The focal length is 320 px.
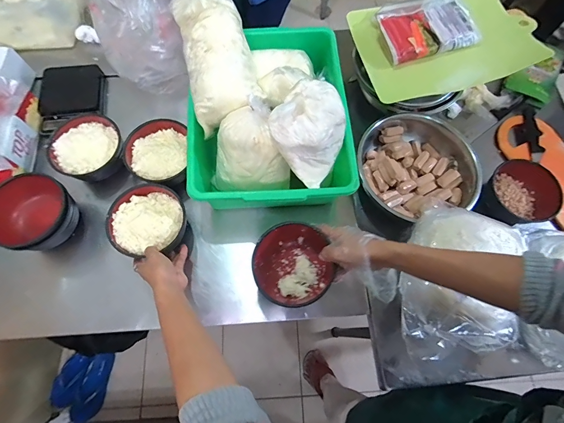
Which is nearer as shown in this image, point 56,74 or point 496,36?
point 496,36

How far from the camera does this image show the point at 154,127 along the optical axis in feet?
2.279

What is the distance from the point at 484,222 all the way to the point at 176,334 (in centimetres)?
52.9

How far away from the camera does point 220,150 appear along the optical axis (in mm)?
604

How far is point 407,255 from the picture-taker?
1.445ft

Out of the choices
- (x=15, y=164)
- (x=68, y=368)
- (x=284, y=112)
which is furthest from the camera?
(x=68, y=368)

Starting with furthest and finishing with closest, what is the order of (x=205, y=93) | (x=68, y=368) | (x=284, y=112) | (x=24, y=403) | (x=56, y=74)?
(x=68, y=368) > (x=24, y=403) > (x=56, y=74) > (x=205, y=93) > (x=284, y=112)

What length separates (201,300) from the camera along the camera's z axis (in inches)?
24.37

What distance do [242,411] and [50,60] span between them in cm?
91.4

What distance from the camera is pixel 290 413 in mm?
1221

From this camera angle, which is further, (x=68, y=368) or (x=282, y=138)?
(x=68, y=368)

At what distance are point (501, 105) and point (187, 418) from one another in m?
0.919

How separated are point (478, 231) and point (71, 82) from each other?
3.069ft

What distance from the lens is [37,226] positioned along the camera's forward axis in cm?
61.6

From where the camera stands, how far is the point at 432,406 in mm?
648

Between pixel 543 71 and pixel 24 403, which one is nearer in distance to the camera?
pixel 543 71

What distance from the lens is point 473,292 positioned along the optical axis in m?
0.411

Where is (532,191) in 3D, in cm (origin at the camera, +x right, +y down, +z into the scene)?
(56.0, -4.4, 72.3)

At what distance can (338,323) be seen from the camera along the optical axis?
4.150 ft

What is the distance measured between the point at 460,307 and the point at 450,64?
47.9 centimetres

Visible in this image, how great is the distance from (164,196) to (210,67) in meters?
0.256

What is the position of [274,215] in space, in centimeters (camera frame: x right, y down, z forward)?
(-1.7, 0.9, 68.5)

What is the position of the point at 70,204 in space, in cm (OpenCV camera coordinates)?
(-41.6, -1.4, 63.5)
